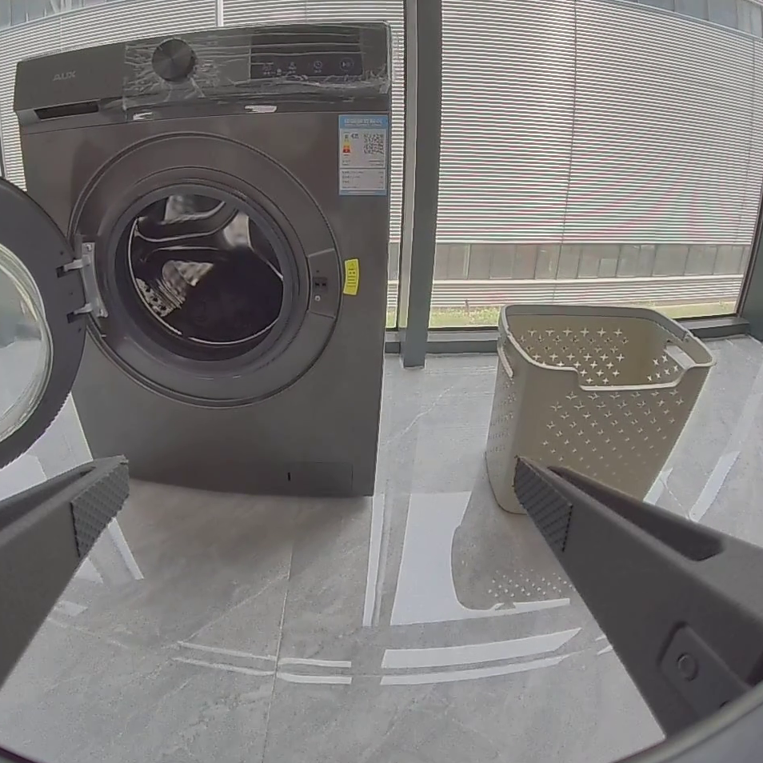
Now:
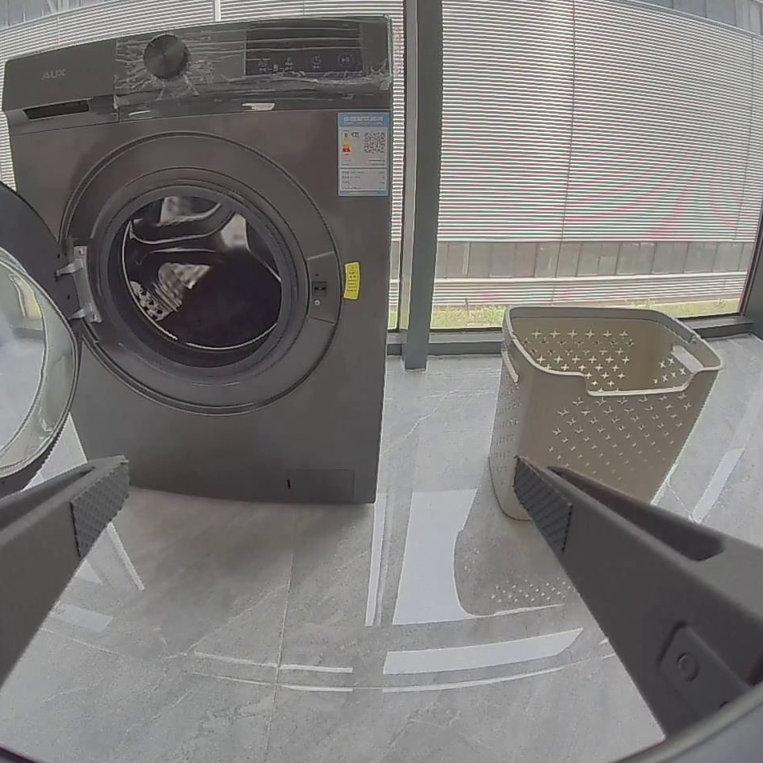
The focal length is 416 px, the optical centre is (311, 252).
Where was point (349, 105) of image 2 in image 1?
[349, 108]
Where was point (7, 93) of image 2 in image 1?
[18, 94]
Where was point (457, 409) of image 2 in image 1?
[455, 406]
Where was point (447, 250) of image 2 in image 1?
[447, 252]
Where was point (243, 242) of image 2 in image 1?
[245, 240]
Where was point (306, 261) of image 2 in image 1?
[307, 257]
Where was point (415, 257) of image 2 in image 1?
[414, 257]
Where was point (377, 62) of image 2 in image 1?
[377, 67]
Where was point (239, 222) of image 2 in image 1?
[242, 221]
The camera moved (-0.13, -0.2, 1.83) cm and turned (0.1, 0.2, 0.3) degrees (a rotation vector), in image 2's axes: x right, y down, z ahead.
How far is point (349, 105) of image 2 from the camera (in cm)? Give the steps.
Match in image 1: (349, 108)
Lens distortion: small
With the camera's turn undone = (349, 108) rotated by (-0.1, -0.2, -0.3) degrees = (347, 109)
Shift in y = 109 − 105 = 4 px, too small to triangulate
Depth by eye ≈ 51.6 cm
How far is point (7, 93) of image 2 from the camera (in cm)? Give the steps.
Match in image 1: (18, 94)
Lens distortion: too large to triangulate
Depth by eye ≈ 53.0 cm
